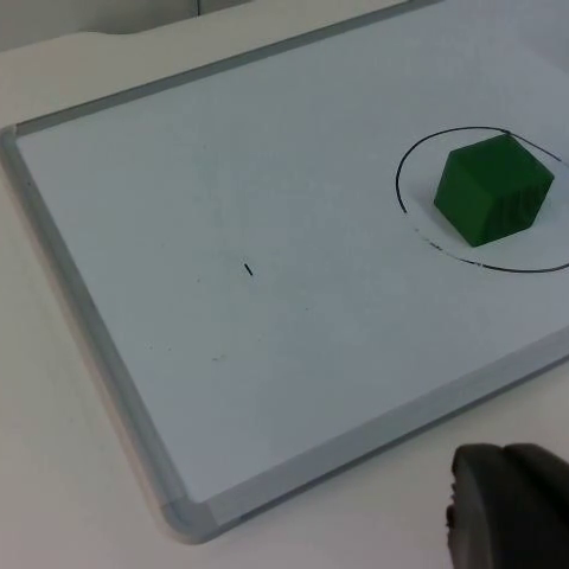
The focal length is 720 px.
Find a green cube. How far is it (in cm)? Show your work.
Location: (493, 186)
Edge pixels: (453, 151), (528, 226)
Size in the image = √((528 − 453)² + (226 − 151)²) = 106 px
Real size ≈ 7.6 cm
Depth = focal length × real size / size in the image = 720 × 7.6 / 106 = 51.6 cm
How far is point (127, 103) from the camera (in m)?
0.634
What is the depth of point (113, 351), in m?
0.465
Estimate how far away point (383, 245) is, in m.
0.511
